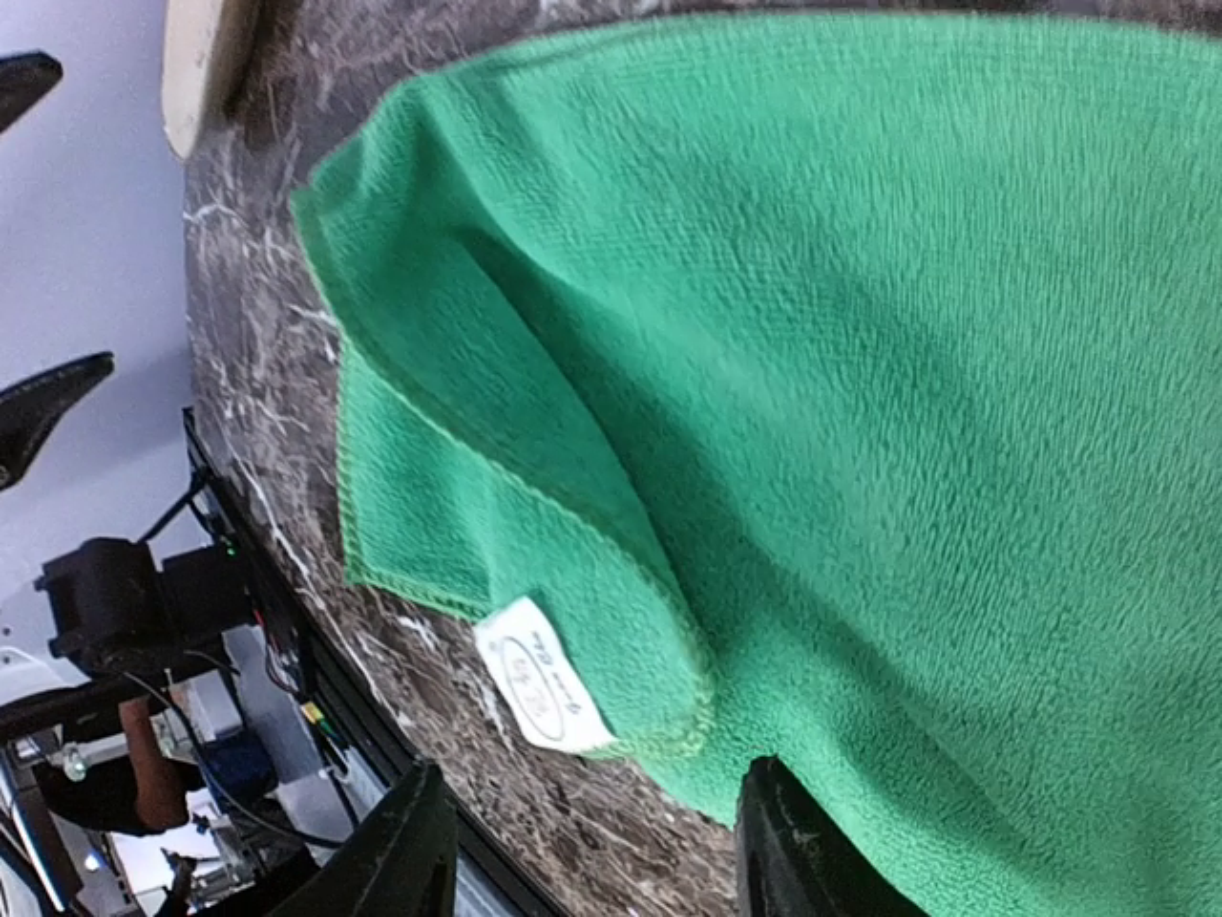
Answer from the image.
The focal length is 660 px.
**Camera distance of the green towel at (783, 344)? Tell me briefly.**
89 mm, roughly.

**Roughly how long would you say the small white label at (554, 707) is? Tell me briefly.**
Around 34 mm long.

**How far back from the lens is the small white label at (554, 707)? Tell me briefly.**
The small white label at (554, 707) sits about 129 mm away.

